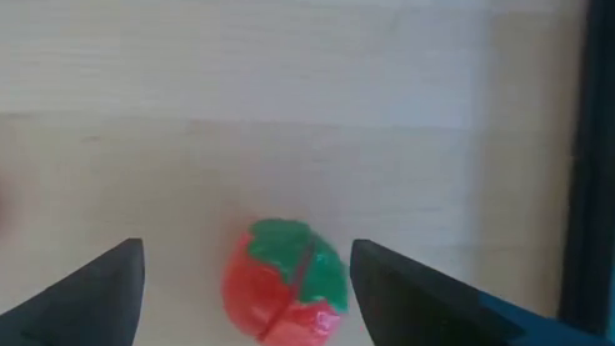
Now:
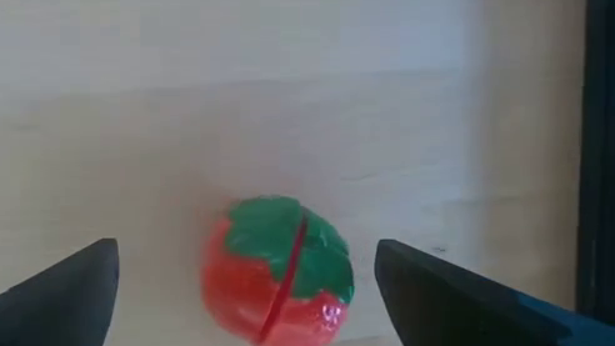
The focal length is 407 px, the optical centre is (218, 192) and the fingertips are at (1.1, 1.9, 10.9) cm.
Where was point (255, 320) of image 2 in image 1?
[262, 317]
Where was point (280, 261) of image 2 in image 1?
[289, 270]
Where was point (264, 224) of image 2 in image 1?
[279, 240]
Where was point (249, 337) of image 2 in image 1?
[255, 333]
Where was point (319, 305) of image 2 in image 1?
[314, 311]
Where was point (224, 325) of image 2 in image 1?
[235, 321]
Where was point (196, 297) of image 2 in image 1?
[217, 295]
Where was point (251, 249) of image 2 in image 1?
[267, 258]
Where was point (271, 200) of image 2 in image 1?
[287, 222]
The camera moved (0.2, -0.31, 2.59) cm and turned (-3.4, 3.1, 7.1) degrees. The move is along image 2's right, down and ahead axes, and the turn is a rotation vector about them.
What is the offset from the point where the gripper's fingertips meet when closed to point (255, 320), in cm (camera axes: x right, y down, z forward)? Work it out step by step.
Match in image 1: (262, 317)
Lens distortion: small
Without the rotation = (262, 317) rotated by (3.4, -3.1, -7.1) degrees = (253, 286)
Parallax in y = 286 - 320 = -34 px
Pixels from centre = 286 - 192 = 94 px
Depth = (focal length * move down - pixels from centre * move ahead) / parallax = (407 * (-0.31) - 94 * 2.59) / (-34) = (-126.17 - 243.46) / (-34) = -369.63 / (-34) = 10.9 cm
Right of the camera = (x - centre x) * depth / focal length = (255 - 218) * 10.9 / 407 = 1.0 cm
Down from the camera = (y - centre y) * depth / focal length = (320 - 192) * 10.9 / 407 = 3.4 cm
Offset = (right, down, depth) - fingertips = (1.0, 3.4, 10.9) - (1.1, 1.9, 10.9) = (-0.1, 1.5, 0.0) cm
Between the fingers? maybe
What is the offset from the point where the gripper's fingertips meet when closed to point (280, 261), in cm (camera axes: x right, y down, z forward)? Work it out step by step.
Match in image 1: (289, 270)
Lens distortion: small
Without the rotation = (289, 270) rotated by (3.4, -3.1, -7.1) degrees = (273, 237)
Parallax in y = 237 - 261 = -24 px
Pixels from centre = 237 - 192 = 45 px
Depth = (focal length * move down - pixels from centre * move ahead) / parallax = (407 * (-0.31) - 45 * 2.59) / (-24) = (-126.17 - 116.55) / (-24) = -242.72 / (-24) = 10.1 cm
Right of the camera = (x - centre x) * depth / focal length = (280 - 218) * 10.1 / 407 = 1.5 cm
Down from the camera = (y - centre y) * depth / focal length = (261 - 192) * 10.1 / 407 = 1.7 cm
Offset = (right, down, depth) - fingertips = (1.5, 1.7, 10.1) - (1.1, 1.9, 10.9) = (0.4, -0.2, -0.8) cm
Between the fingers? yes
